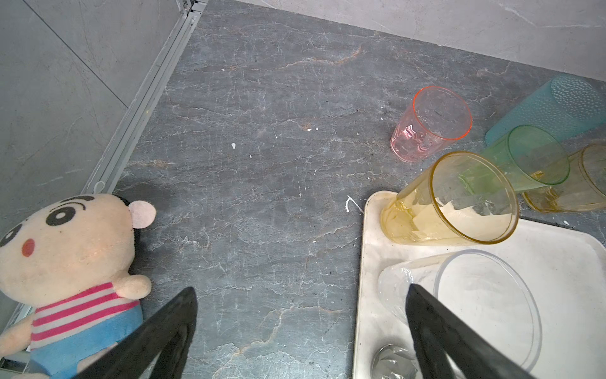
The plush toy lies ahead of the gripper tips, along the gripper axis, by 9 cm.
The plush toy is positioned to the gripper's left.
